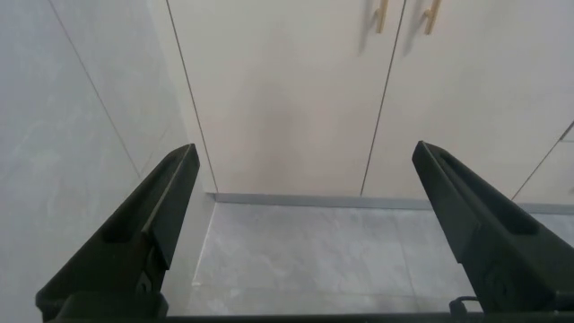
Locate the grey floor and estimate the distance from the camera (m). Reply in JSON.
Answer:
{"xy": [305, 260], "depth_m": 0.760}

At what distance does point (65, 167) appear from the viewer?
0.360 m

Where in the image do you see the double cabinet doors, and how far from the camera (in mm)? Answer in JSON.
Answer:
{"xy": [297, 91], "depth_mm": 570}

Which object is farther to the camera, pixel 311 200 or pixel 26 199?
pixel 311 200

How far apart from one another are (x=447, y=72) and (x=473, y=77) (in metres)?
0.052

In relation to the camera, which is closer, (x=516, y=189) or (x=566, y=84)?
(x=566, y=84)

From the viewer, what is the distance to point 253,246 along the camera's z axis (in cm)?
78.9

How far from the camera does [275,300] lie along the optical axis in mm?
695

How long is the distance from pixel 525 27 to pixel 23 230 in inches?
29.44

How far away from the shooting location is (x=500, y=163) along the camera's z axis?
0.670 metres

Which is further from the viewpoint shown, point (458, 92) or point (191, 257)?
point (191, 257)

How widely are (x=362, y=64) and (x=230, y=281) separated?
57.8 cm

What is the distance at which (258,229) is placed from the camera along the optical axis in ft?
2.707

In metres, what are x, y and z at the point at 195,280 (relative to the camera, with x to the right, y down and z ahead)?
(-0.223, 0.286, 0.720)

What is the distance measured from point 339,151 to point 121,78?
1.460ft

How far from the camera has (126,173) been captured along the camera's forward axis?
1.536 ft

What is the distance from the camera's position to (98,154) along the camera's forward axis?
1.346 feet

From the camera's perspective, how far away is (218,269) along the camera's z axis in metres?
0.744

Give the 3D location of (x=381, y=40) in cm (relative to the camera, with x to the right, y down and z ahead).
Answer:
(16.3, -21.0, 49.6)
